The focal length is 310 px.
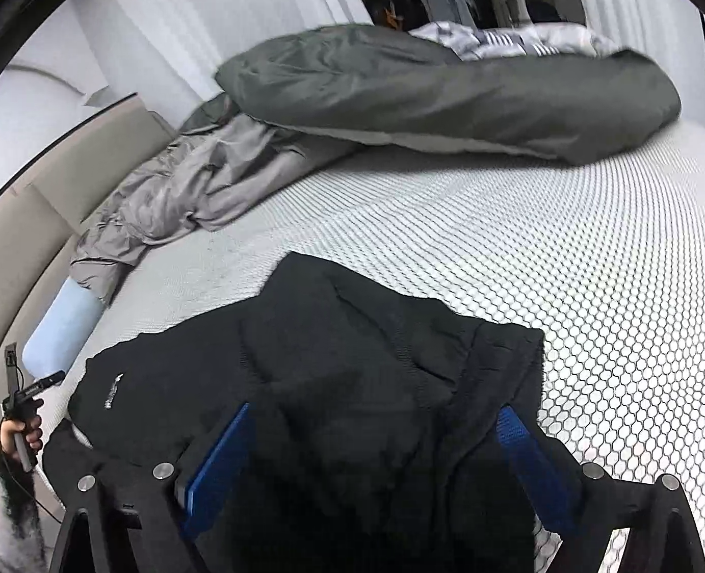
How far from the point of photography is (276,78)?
1.766 ft

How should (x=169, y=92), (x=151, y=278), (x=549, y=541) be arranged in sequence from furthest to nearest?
(x=169, y=92), (x=151, y=278), (x=549, y=541)

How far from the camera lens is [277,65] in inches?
22.69

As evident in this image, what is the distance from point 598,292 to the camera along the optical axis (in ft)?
0.690

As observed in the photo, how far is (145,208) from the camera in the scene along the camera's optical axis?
0.810m

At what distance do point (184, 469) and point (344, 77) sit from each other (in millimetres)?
565

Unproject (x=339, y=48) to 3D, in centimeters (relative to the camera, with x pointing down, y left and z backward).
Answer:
(-55.2, 3.9, -56.9)

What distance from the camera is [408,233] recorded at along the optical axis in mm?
369

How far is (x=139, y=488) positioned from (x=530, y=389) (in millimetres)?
208

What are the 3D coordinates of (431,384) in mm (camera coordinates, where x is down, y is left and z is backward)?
(65, -53, -198)

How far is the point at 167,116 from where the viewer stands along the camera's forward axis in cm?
158.3

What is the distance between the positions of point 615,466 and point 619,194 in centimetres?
32.8

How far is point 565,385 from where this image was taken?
0.565 feet

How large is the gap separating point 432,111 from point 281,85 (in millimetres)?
324

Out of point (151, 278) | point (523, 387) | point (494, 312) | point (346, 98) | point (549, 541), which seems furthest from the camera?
point (151, 278)

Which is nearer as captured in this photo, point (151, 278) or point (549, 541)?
point (549, 541)

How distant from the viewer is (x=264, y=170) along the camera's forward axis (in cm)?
65.4

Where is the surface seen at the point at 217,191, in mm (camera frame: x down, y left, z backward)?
(-232, 324, -681)

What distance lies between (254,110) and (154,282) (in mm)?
468

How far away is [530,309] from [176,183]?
834 millimetres

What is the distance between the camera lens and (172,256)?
738 millimetres

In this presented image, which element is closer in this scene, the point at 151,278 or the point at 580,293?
the point at 580,293

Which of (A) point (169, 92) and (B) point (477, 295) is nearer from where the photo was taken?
(B) point (477, 295)
